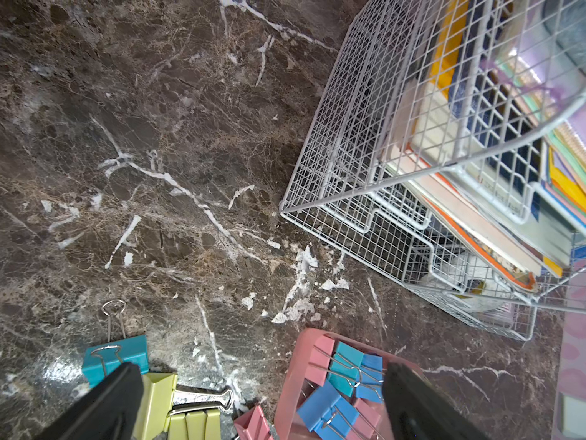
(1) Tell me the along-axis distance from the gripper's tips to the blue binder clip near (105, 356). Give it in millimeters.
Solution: approximately 93 mm
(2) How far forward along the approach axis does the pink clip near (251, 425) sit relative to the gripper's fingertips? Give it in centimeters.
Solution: approximately 9.4 cm
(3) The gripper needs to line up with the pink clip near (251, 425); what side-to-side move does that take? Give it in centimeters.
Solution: 1.1 cm left
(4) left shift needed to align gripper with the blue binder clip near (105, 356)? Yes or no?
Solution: yes
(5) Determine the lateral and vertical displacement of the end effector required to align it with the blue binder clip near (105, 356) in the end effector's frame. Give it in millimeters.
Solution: 137 mm left and 106 mm down
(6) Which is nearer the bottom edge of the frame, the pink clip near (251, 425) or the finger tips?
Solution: the pink clip near (251, 425)
